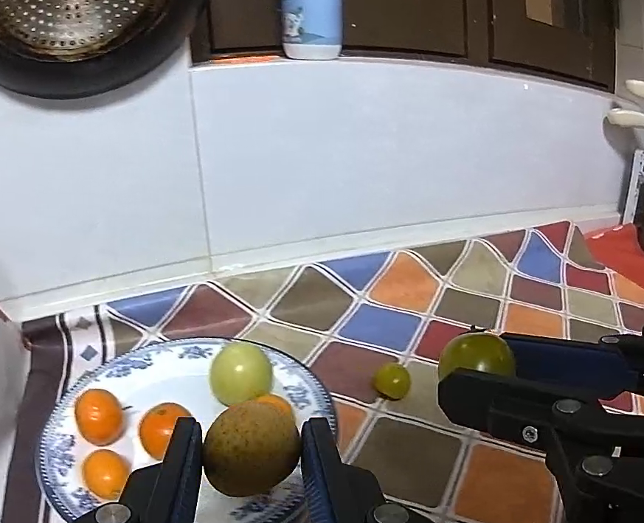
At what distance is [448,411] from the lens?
13.7 cm

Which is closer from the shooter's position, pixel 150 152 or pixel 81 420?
pixel 81 420

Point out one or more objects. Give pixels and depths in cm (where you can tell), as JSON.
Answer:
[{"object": "brown round fruit", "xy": [253, 449], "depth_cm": 10.8}, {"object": "orange fruit", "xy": [275, 403]}, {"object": "plate", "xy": [314, 386], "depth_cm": 33.4}]

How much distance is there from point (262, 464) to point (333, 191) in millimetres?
381

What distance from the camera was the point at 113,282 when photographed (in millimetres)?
406

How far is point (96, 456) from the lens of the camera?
0.236 m

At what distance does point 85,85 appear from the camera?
0.314 m

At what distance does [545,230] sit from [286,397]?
45.2cm

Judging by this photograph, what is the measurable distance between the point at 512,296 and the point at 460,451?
0.846 ft

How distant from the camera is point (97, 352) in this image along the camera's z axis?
0.382 m

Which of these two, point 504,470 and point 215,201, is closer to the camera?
point 504,470

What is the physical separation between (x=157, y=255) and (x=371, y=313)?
0.722ft

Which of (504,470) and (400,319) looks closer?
(504,470)

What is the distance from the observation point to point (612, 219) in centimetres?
68.4

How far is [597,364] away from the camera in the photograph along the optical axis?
0.432 ft

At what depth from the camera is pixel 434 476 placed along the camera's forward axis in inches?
10.62

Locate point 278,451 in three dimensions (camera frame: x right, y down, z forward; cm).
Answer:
(-1.1, 5.0, 11.2)

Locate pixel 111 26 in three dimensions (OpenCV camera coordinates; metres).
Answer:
(-0.151, -0.186, 0.286)
